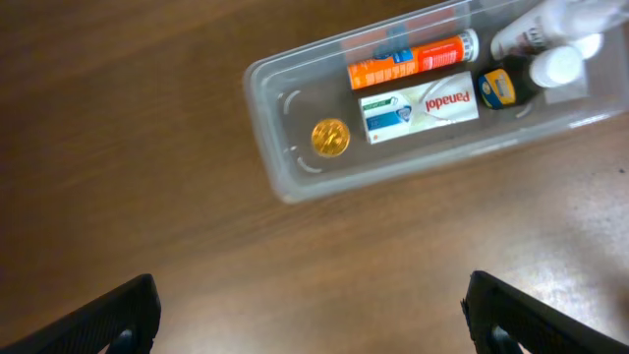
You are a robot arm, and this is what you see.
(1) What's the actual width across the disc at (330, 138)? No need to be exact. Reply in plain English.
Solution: It measures about 4 cm.
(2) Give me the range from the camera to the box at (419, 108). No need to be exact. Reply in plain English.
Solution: 35 cm.
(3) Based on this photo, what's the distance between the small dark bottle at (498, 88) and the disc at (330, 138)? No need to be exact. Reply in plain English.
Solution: Straight line: 18 cm.
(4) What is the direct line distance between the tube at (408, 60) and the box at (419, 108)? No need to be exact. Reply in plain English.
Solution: It comes to 5 cm.
